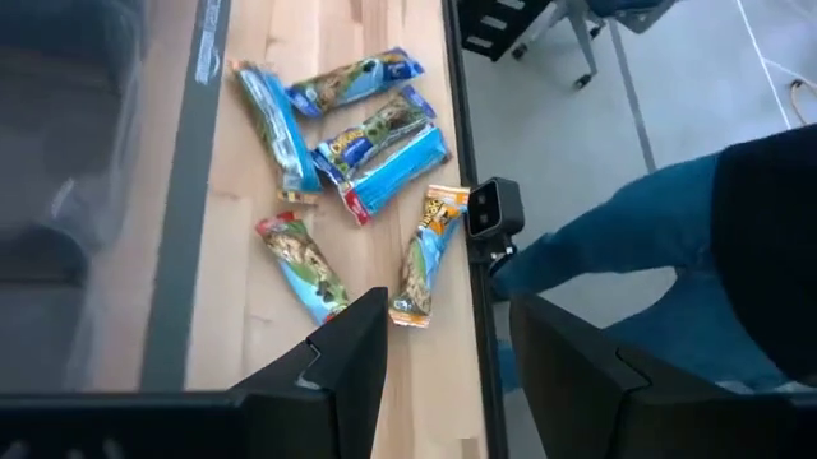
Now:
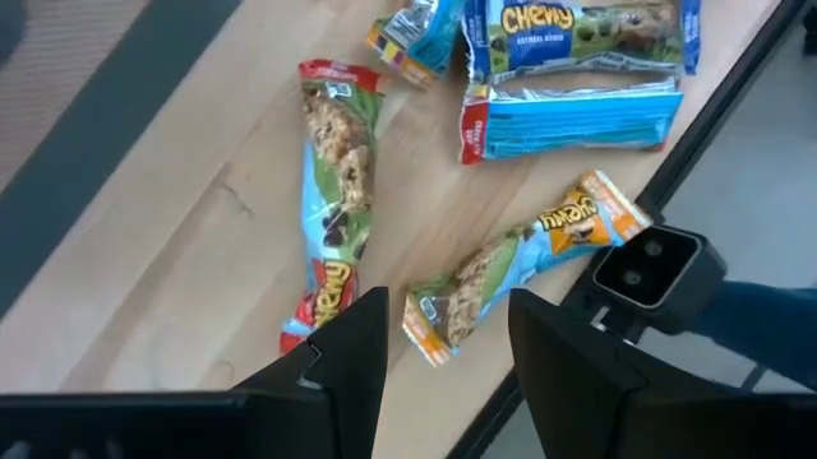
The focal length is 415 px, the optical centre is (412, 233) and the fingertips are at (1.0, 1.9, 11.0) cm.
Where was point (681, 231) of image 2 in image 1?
[485, 182]
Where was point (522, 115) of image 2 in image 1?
[372, 183]
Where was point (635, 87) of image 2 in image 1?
[414, 138]
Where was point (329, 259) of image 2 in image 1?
[333, 307]
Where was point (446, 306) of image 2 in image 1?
[408, 295]
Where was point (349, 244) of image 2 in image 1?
[337, 295]
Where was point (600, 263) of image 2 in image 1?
[468, 224]
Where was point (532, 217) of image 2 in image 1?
[416, 225]
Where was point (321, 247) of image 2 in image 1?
[324, 305]
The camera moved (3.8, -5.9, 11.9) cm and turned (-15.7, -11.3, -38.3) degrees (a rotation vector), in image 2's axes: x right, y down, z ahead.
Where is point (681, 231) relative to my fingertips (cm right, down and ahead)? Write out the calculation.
In image 1: (485, 182)
Lens distortion: small
Without the rotation = (485, 182) rotated by (15.7, 11.3, 38.3) degrees = (632, 155)
Shift in y = 155 - 231 = -76 px
Pixels from centre = 155 - 233 = -78 px
Depth = (focal length · move down - pixels from centre · move ahead) / shift = (415 · (-5.9) - (-78) · 11.9) / (-76) = (-2448.5 - (-928.2)) / (-76) = -1520.3 / (-76) = 20.0 cm
Right of the camera = (x - centre x) · depth / focal length = (681 - 412) · 20.0 / 415 = 13.0 cm
Down from the camera = (y - centre y) · depth / focal length = (231 - 233) · 20.0 / 415 = -0.1 cm
Offset = (right, down, depth) - fingertips = (13.0, -0.1, 20.0) - (1.0, 1.9, 11.0) = (12.0, -2.0, 9.0) cm
Would closing now pinch that exact spot? no
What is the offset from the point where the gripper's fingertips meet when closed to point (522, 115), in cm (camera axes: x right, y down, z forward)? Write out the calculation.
In image 1: (372, 183)
Lens distortion: small
Without the rotation = (372, 183) rotated by (15.7, 11.3, 38.3) degrees = (531, 80)
Shift in y = 80 - 115 = -35 px
Pixels from centre = 80 - 233 = -153 px
Depth = (focal length · move down - pixels from centre · move ahead) / shift = (415 · (-5.9) - (-153) · 11.9) / (-35) = (-2448.5 - (-1820.7)) / (-35) = -627.8 / (-35) = 17.9 cm
Right of the camera = (x - centre x) · depth / focal length = (522 - 412) · 17.9 / 415 = 4.7 cm
Down from the camera = (y - centre y) · depth / focal length = (115 - 233) · 17.9 / 415 = -5.1 cm
Offset = (right, down, depth) - fingertips = (4.7, -5.1, 17.9) - (1.0, 1.9, 11.0) = (3.7, -7.0, 6.9) cm
Would closing now pinch that exact spot? no
